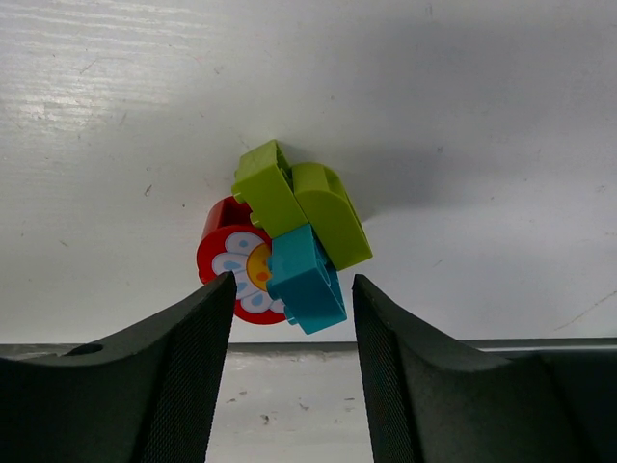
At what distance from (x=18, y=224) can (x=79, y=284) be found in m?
0.044

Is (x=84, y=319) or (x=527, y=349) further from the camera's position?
(x=527, y=349)

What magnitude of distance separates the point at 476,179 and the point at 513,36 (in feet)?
0.220

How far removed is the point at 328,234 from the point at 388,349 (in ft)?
0.276

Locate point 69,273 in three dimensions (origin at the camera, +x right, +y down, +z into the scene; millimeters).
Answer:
(-132, 22, 208)

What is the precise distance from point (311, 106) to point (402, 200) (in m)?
0.069

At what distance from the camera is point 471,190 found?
0.652 ft

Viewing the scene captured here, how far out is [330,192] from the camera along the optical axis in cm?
15.5

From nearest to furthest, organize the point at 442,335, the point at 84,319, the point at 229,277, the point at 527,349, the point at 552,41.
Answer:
the point at 442,335 → the point at 229,277 → the point at 552,41 → the point at 84,319 → the point at 527,349

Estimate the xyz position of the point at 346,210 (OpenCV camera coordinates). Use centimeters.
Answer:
(1.7, -1.0, 15.8)

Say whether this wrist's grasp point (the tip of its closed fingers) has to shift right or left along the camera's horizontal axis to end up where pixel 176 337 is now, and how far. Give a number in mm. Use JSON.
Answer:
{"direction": "left", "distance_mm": 24}

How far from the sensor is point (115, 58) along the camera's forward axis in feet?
0.505

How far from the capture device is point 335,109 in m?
0.172

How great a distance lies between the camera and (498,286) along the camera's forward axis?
237 millimetres

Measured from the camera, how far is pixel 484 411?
4.6 cm

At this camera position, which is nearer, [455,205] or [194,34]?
[194,34]

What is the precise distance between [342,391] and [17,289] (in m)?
0.216

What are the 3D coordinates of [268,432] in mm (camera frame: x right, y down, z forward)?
(-30, 157, 296)

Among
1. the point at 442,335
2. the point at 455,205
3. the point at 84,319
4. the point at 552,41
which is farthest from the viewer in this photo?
the point at 84,319

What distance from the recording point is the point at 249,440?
0.987 ft

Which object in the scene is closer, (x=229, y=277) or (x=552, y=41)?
(x=229, y=277)

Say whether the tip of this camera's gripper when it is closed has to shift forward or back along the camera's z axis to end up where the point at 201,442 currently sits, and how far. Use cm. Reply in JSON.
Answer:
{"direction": "back", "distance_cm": 4.2}

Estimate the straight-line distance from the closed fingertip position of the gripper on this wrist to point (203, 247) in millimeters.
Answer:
43

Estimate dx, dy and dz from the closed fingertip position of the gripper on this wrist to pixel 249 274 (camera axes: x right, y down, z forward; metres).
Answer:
(-0.020, 0.001, 0.023)

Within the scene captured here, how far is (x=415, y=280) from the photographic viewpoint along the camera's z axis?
22.9 cm

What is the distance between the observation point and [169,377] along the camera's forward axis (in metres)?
0.081

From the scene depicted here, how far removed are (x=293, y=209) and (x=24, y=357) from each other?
0.689 ft
